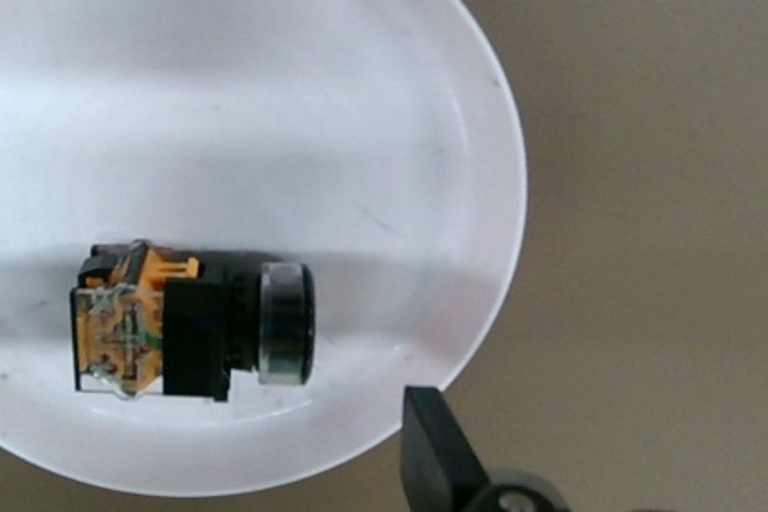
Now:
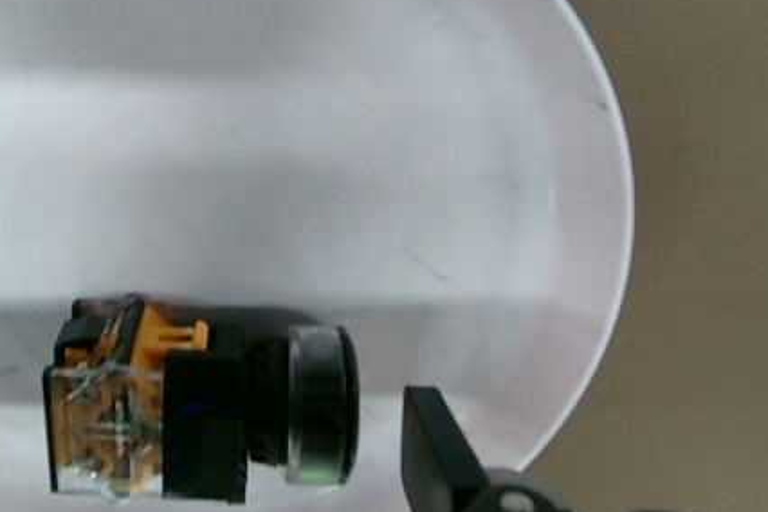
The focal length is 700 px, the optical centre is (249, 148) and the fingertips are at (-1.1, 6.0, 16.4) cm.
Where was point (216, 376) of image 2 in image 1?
[204, 298]
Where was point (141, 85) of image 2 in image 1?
[145, 74]
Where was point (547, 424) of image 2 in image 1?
[467, 347]
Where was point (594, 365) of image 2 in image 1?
[500, 295]
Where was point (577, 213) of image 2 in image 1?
[485, 172]
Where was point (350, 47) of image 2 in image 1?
[307, 43]
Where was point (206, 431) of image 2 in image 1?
[196, 342]
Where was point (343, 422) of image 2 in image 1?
[302, 333]
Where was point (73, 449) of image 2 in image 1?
[92, 355]
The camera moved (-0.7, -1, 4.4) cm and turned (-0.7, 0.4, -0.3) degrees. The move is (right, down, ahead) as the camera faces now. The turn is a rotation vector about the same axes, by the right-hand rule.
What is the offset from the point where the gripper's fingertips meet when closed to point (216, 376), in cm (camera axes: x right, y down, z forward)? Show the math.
Same point in image 1: (204, 298)
Lens distortion: small
Corrected for the turn = (204, 298) rotated by (0.7, -0.4, 0.3) degrees = (198, 289)
Shift in y = 289 − 376 = -87 px
Pixels from centre = 289 − 148 = 141 px
Depth = (focal length × move down − pixels from centre × move ahead) / shift = (700 × (-1) − 141 × 4.4) / (-87) = (-700 − 620.4) / (-87) = -1320.4 / (-87) = 15.2 cm
Right of the camera = (x − centre x) × depth / focal length = (216 − 249) × 15.2 / 700 = -0.7 cm
Down from the camera = (y − centre y) × depth / focal length = (376 − 148) × 15.2 / 700 = 5.0 cm
From the fingertips = (right, down, depth) − fingertips = (-0.7, 5.0, 15.2) − (-1.1, 6.0, 16.4) = (0.4, -1.0, -1.2) cm
Would closing now pinch that exact spot? maybe
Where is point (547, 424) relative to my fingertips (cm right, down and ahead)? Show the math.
Same point in image 1: (467, 347)
Lens distortion: small
Corrected for the turn = (467, 347) rotated by (0.7, -0.4, 0.3) degrees = (460, 338)
Shift in x = 460 − 547 = -87 px
Pixels from centre = 460 − 249 = 211 px
Depth = (focal length × move right − pixels from centre × move ahead) / shift = (700 × (-0.7) − 211 × 4.4) / (-87) = (-490 − 928.4) / (-87) = -1418.4 / (-87) = 16.3 cm
Right of the camera = (x − centre x) × depth / focal length = (547 − 249) × 16.3 / 700 = 6.9 cm
Down from the camera = (y − centre y) × depth / focal length = (424 − 148) × 16.3 / 700 = 6.4 cm
From the fingertips = (right, down, depth) − fingertips = (6.9, 6.4, 16.3) − (-1.1, 6.0, 16.4) = (8.0, 0.4, -0.1) cm
Would closing now pinch that exact spot? no
